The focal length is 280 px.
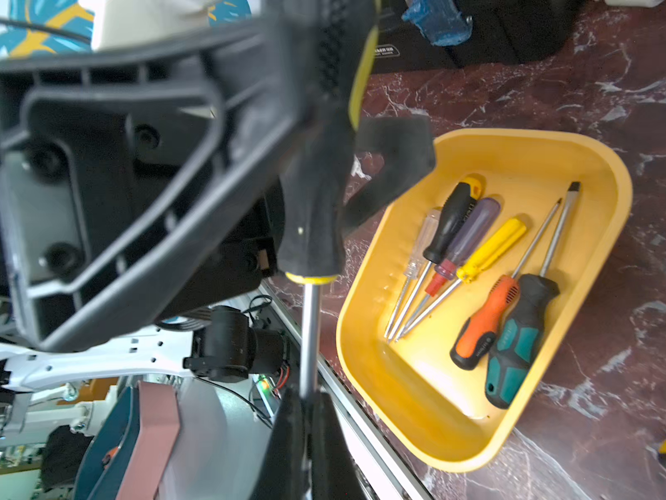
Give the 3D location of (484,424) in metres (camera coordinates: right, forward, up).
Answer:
(0.127, 0.250, -0.138)

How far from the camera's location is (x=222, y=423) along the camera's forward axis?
1.732 ft

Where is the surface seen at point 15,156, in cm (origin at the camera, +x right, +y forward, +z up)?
(-6.8, 5.5, 1.9)

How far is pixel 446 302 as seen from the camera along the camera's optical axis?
0.30 m

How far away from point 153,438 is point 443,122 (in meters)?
0.79

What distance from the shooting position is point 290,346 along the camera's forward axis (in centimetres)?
43.7

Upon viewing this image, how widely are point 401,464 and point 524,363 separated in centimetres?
16.2

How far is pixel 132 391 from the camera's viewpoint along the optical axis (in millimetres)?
646

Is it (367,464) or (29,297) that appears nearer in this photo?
(29,297)

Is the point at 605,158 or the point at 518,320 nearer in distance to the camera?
the point at 605,158

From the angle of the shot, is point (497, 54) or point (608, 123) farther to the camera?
point (497, 54)

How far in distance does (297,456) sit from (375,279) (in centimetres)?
26.2

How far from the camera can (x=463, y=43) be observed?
0.30m

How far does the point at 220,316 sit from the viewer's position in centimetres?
36.3

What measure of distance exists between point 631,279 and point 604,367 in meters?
0.06

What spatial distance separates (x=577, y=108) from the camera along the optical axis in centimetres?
26.4

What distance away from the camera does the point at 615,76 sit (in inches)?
9.87

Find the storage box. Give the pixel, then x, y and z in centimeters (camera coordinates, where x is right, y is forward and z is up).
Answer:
(524, 143), at (15.0, 23.2, 7.8)
